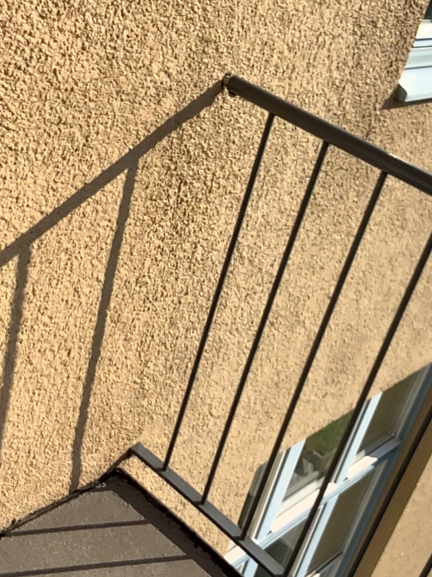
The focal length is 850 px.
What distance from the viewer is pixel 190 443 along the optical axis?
2.36 metres

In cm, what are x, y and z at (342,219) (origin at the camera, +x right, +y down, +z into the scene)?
(34, -19, 235)

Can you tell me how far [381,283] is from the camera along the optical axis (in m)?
2.72

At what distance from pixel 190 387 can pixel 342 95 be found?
0.82m

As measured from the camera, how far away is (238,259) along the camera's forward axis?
207 cm

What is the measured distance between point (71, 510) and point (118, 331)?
467 mm

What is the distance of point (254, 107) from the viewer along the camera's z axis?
182 cm

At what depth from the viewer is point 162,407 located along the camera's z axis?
7.08 feet

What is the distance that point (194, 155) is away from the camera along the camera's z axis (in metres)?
1.73

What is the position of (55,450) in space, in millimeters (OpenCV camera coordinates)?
(-363, 365, 1909)

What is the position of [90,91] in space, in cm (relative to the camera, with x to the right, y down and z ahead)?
(-21, -33, 143)

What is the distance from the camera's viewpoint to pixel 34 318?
5.33 feet

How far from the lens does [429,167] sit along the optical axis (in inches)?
96.6

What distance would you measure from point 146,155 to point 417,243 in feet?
4.35

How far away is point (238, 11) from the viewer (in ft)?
5.27

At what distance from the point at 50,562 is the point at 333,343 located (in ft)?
4.49
